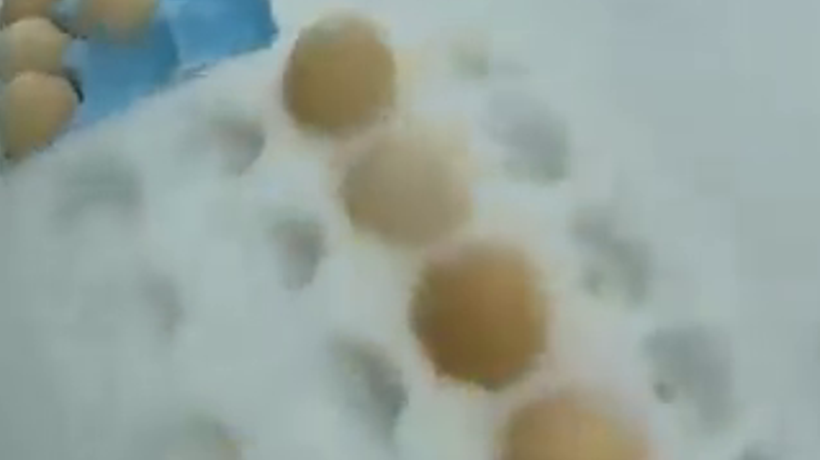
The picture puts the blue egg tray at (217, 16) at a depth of 21 centimetres.
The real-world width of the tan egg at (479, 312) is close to 4 centimetres.
